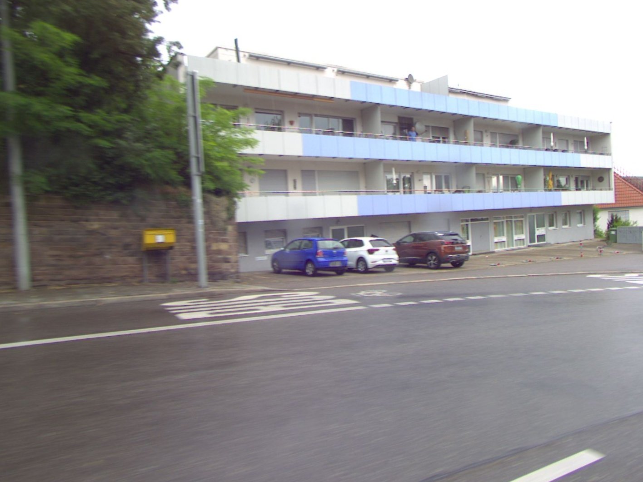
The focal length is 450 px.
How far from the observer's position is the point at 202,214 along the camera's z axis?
1369 centimetres

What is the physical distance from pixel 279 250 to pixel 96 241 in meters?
8.13

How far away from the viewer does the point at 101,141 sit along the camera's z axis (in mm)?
11084

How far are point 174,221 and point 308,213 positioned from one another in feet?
27.6

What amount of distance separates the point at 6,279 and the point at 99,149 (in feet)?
12.7

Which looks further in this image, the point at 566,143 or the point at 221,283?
the point at 566,143

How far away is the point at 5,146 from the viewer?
1027cm

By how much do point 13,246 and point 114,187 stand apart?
2879 millimetres

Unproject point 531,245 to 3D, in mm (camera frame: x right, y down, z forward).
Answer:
(14776, 342, 32304)

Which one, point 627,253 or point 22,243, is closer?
point 22,243

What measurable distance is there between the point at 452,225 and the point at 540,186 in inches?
334

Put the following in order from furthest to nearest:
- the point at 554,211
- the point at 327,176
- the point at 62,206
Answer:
1. the point at 554,211
2. the point at 327,176
3. the point at 62,206

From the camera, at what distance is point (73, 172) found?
37.1 ft

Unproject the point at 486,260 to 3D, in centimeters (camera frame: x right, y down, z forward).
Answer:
(795, 93, 2207)

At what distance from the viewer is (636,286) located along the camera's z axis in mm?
13071

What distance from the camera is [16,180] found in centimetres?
1033

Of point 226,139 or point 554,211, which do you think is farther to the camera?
point 554,211

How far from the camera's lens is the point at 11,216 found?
1035 cm

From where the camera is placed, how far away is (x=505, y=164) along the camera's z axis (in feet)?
105

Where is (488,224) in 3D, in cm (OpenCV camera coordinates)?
(1139, -113, 3125)

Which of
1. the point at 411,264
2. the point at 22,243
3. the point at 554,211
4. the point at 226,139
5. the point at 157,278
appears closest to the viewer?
the point at 22,243

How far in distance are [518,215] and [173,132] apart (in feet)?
88.7

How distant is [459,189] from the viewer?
27980 mm
